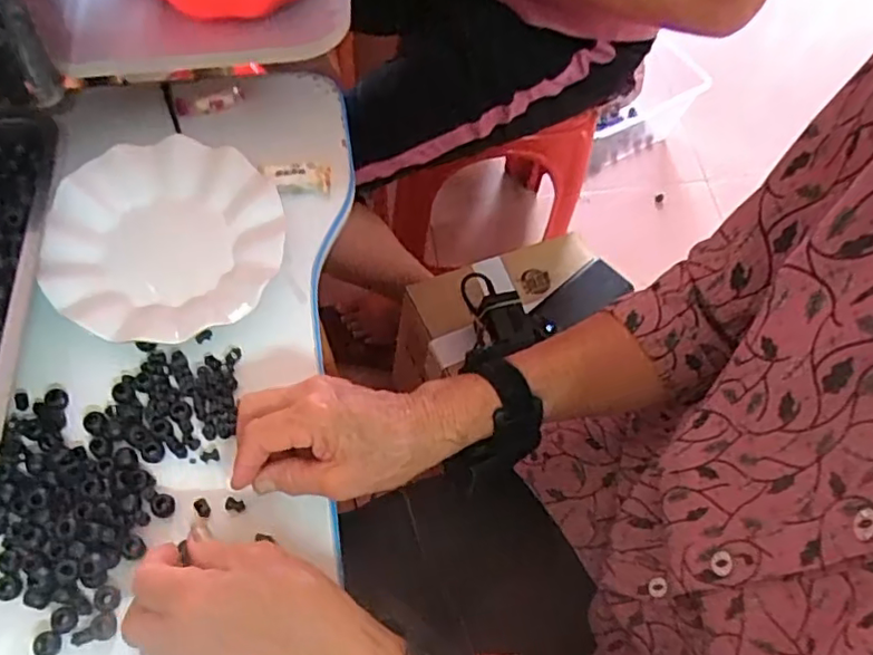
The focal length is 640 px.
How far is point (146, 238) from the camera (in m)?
0.478
